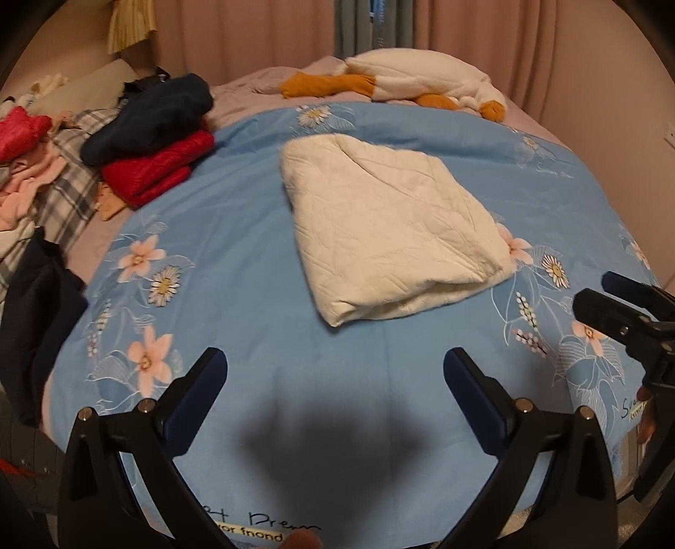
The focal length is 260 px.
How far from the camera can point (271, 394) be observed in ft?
0.733

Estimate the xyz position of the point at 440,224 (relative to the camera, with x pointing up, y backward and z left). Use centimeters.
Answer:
(5.6, -26.3, -11.0)

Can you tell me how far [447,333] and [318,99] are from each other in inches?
27.25

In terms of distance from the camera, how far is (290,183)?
34.0 cm

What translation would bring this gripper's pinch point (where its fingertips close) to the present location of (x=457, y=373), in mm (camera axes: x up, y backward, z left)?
(-6, 34, -50)

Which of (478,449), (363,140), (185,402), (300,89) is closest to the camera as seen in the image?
(185,402)

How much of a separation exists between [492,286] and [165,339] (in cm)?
41.5

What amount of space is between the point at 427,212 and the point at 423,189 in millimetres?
55

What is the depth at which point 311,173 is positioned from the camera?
0.308m

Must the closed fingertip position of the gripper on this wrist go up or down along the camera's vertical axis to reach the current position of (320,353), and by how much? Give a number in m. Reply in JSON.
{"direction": "down", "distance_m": 0.042}

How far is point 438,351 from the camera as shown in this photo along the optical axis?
0.249 m

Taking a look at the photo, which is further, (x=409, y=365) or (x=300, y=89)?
(x=300, y=89)

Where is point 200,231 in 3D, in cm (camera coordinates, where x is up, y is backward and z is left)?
(7.2, -37.1, 22.4)

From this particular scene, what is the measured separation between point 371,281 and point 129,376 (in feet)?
1.008

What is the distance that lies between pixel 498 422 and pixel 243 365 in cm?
23.7

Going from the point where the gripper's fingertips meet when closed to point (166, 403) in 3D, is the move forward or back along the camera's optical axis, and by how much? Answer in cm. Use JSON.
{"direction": "back", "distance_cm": 6.4}

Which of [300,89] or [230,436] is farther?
[300,89]

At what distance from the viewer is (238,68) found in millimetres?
938

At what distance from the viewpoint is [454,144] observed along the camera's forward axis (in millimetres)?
496

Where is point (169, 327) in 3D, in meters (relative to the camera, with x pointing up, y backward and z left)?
(-0.063, -0.265, 0.209)

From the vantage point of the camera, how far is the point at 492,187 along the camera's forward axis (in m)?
0.450

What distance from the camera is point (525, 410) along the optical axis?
0.200 feet

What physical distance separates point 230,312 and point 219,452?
0.520 ft

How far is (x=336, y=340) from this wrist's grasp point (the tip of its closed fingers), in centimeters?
13.4

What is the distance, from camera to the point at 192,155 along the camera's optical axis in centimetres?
46.9

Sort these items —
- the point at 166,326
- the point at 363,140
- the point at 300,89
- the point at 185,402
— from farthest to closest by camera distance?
the point at 300,89 > the point at 363,140 > the point at 166,326 > the point at 185,402

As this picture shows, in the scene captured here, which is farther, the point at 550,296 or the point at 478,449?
the point at 550,296
